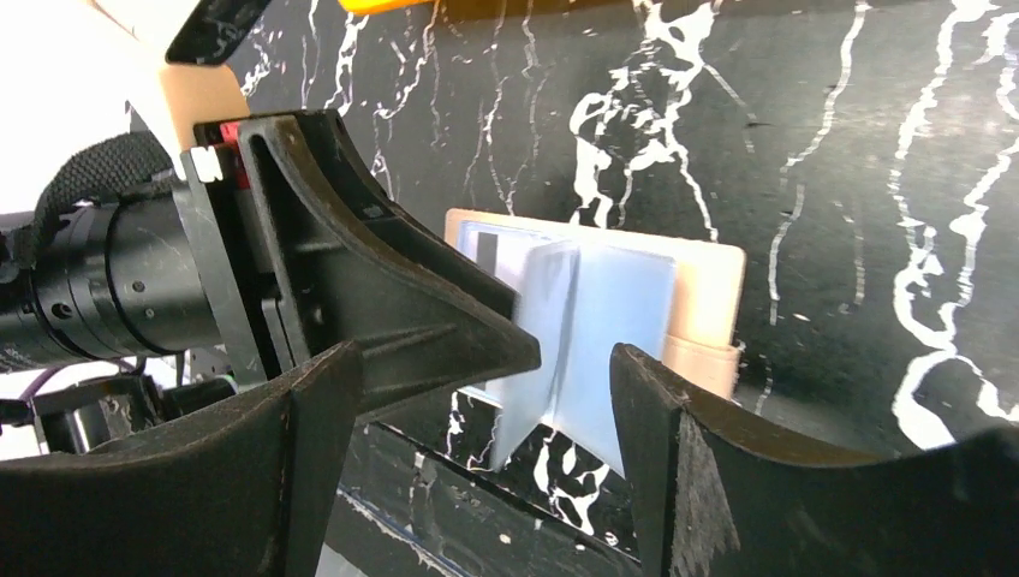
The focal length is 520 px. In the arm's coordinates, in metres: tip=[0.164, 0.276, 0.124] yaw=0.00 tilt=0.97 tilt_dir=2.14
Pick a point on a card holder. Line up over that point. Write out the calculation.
Card holder: at (625, 289)
Where the gripper would land: (633, 315)
Error right in the picture ≈ -0.005 m
Error up in the picture ≈ 0.011 m
Picture right, in the arm's axes = (cos(yaw), sin(yaw)) = (cos(0.00), sin(0.00)) = (1.000, 0.000)
Picture up, in the arm's axes = (-sin(yaw), cos(yaw)) = (0.000, 1.000)
Move = error right * picture right + error up * picture up = -0.005 * (1.000, 0.000) + 0.011 * (0.000, 1.000) = (-0.005, 0.011) m
Goal = tip + move = (0.164, 0.276) + (-0.005, 0.011) = (0.159, 0.287) m
Length of the move = sqrt((-0.005)^2 + 0.011^2) = 0.012 m
Lined up before the move (within 0.02 m)? 0.012 < 0.02, so yes
